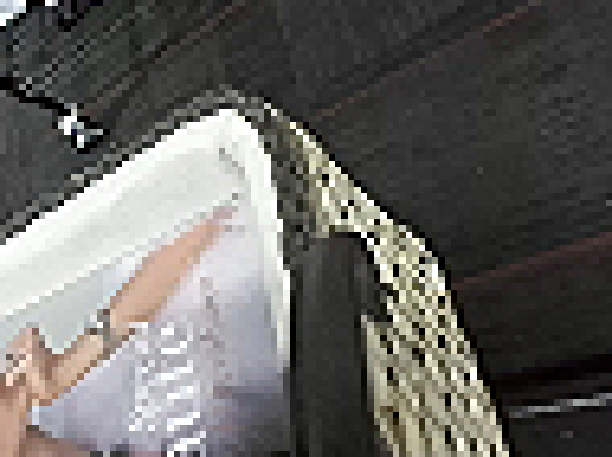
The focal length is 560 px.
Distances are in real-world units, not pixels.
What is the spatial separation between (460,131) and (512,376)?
13.20 inches

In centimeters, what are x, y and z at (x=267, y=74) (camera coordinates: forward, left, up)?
(100.3, 7.1, 27.3)

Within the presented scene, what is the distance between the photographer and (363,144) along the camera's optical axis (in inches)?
35.08

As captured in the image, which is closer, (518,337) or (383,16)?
(518,337)

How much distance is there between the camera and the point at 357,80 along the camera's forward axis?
0.920m

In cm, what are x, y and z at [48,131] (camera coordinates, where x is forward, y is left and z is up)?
(125.4, 60.4, 22.8)

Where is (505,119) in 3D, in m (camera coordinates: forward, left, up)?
(0.807, -0.264, 0.147)

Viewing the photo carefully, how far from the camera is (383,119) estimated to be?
88.6 cm

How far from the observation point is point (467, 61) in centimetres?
85.0

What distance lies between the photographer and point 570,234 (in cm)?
74.2

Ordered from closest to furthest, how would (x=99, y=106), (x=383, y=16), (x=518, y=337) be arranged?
(x=518, y=337) < (x=383, y=16) < (x=99, y=106)

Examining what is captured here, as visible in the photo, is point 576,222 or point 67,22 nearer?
point 576,222

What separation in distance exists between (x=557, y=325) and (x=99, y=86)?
994mm

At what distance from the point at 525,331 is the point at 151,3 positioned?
0.969 metres

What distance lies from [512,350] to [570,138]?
278 millimetres

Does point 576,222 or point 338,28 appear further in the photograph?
point 338,28

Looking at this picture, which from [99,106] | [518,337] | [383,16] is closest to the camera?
[518,337]

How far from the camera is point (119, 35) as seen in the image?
3.986 ft

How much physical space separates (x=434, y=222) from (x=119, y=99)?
725mm

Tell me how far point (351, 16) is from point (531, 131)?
35.3 centimetres

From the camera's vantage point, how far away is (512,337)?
2.432ft

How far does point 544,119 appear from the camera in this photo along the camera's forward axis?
78.6 cm

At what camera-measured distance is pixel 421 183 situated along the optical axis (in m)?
0.839
